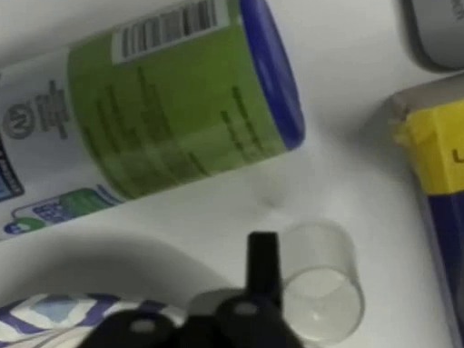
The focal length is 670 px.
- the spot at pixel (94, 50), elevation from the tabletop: 1.7 inches
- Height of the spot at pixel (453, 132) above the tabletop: 1.8 inches
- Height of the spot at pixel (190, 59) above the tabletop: 2.0 inches
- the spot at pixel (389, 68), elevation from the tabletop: 0.0 inches
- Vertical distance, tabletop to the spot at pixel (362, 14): 0.0 inches
